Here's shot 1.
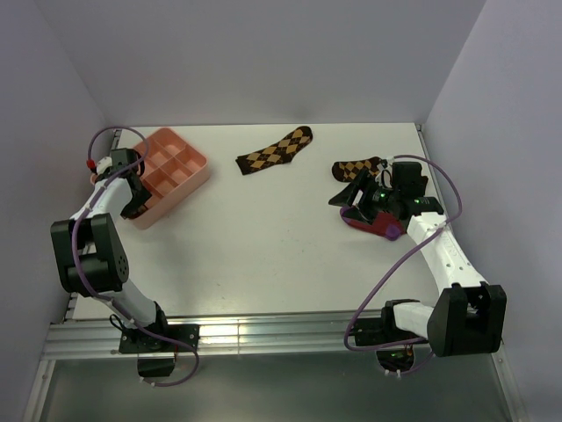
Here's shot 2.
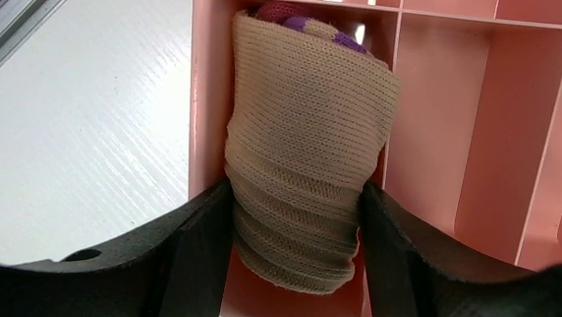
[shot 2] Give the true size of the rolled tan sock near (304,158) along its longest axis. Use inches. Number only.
3.7
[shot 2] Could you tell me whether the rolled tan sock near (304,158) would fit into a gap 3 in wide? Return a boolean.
True
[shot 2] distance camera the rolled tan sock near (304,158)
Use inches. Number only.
4.9
